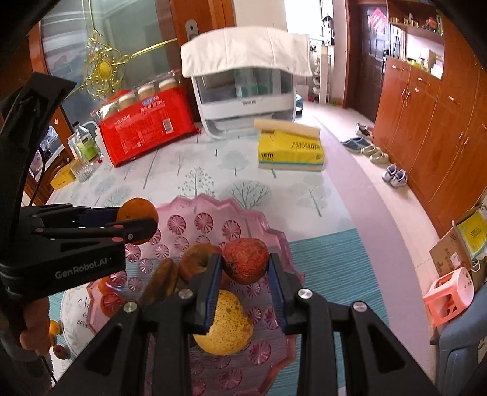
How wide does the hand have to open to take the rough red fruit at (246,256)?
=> 2.7 cm wide.
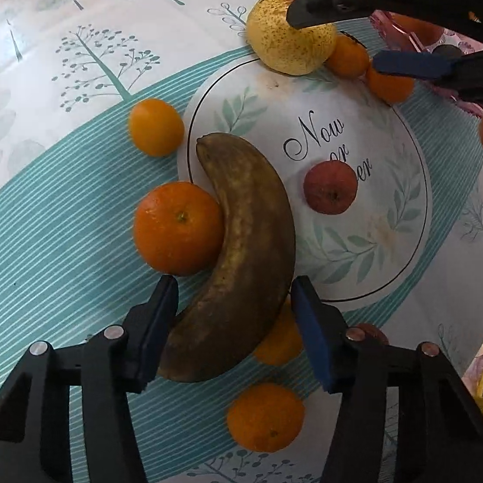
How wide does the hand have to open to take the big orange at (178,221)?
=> 4.2 cm wide.
